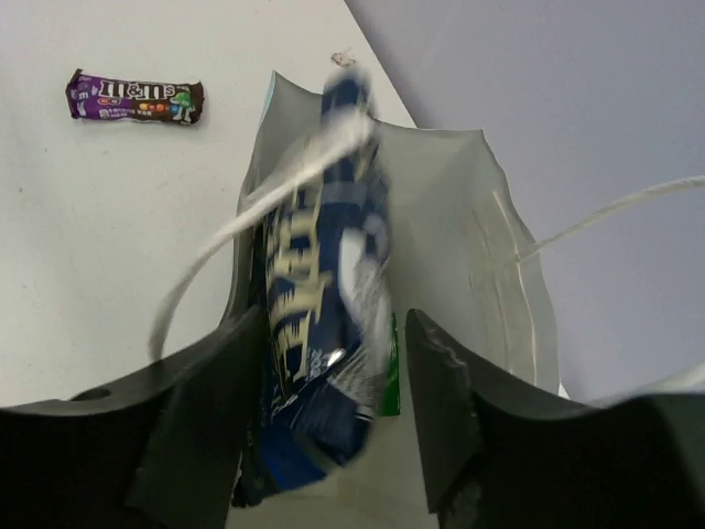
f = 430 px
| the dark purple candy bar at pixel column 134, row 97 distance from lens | 44.2 cm |
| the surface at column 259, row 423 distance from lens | 13.6 cm |
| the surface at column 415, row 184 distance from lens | 25.5 cm |
